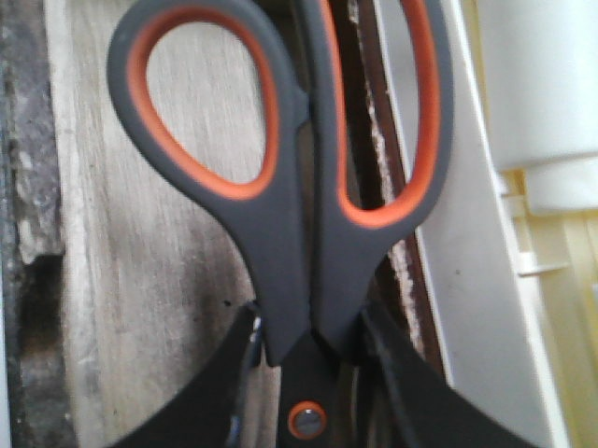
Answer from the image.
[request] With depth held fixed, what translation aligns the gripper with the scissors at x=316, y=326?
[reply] Right by 2 mm, up by 12 mm.
